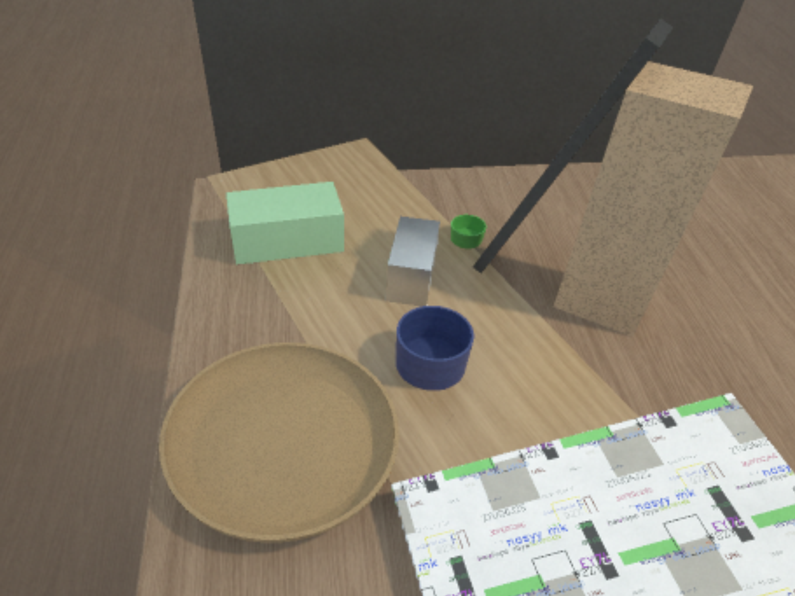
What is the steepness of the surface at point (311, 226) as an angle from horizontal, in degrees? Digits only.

88

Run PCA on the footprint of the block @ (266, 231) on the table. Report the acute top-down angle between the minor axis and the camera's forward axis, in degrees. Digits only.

14

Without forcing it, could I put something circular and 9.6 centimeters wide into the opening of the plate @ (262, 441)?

yes

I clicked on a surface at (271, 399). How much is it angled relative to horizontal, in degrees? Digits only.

0

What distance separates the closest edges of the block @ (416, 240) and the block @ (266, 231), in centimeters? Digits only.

5.4

